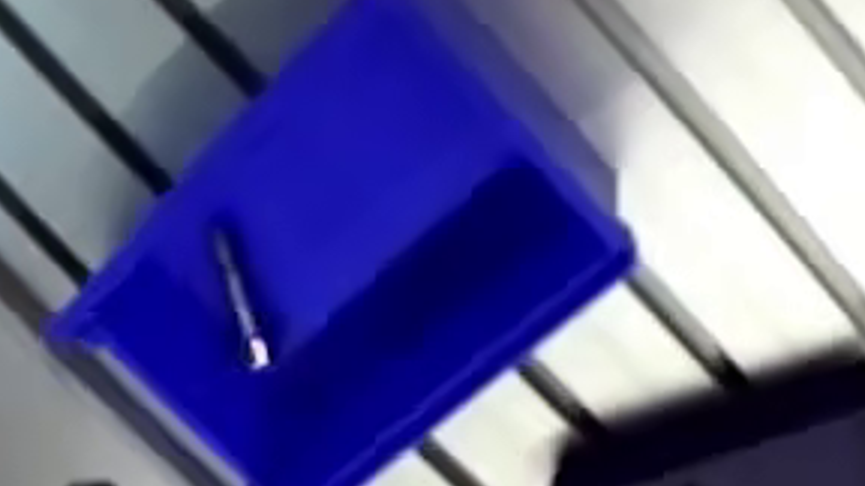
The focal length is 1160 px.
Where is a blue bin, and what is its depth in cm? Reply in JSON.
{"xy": [400, 184], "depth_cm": 37.0}
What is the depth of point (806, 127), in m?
0.360
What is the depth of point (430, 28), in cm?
28.0
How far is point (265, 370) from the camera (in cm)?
39.7
